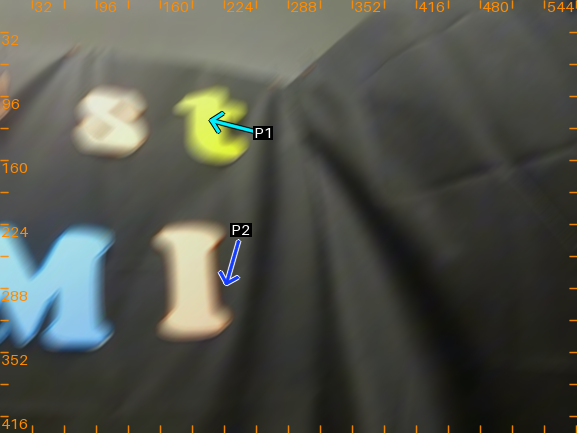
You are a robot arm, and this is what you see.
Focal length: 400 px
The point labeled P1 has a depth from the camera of 119.5 cm.
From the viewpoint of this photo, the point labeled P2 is 97.7 cm away.
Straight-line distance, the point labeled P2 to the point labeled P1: 58.0 cm.
